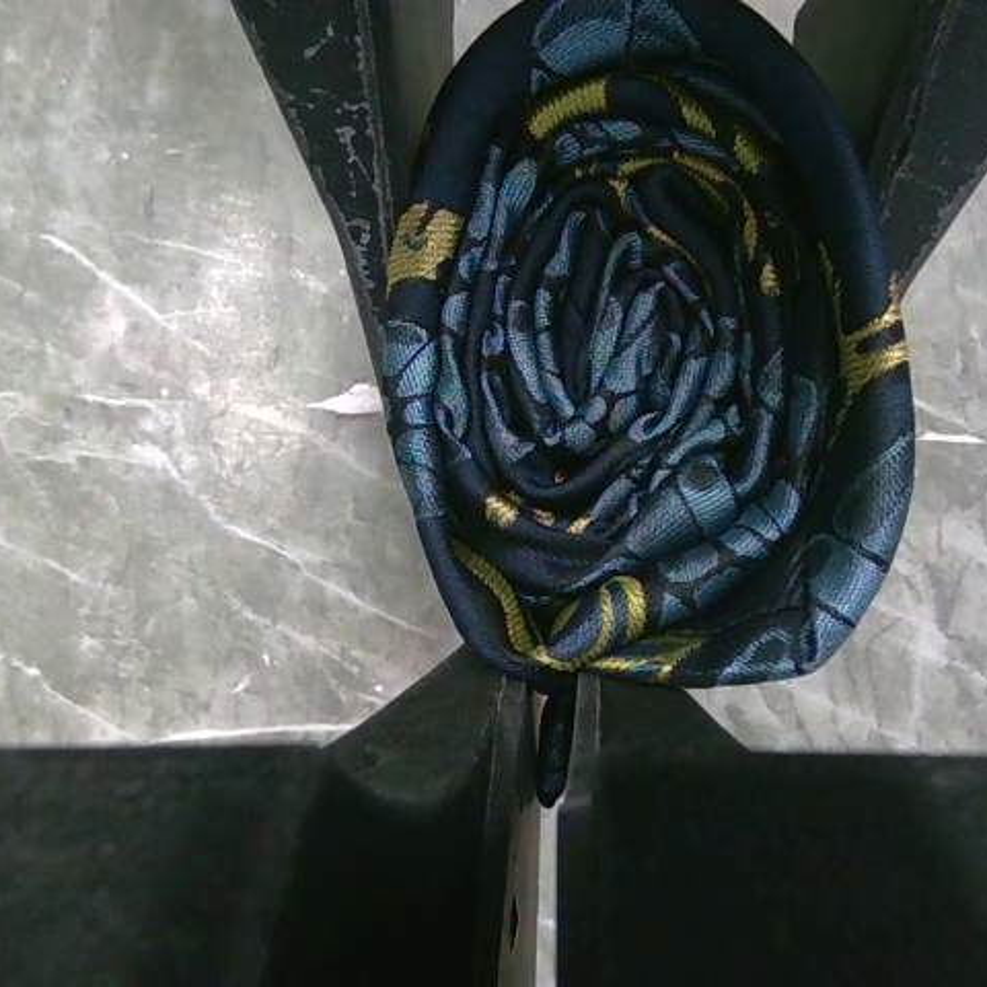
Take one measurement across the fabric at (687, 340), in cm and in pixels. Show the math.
Real size ≈ 5.8 cm
Edges: (386, 352), (901, 332)
Size in pixels = √((901 − 386)² + (352 − 332)²) = 515 px
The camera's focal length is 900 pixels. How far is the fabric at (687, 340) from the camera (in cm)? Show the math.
Depth = focal length × real size ÷ size in pixels = 900 × 5.8 ÷ 515 = 10.1 cm
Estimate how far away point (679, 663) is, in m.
0.096
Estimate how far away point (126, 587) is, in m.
0.217
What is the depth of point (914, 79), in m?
0.090
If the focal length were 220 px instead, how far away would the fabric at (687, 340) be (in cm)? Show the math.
Depth = focal length × real size ÷ size in pixels = 220 × 5.8 ÷ 515 = 2.5 cm
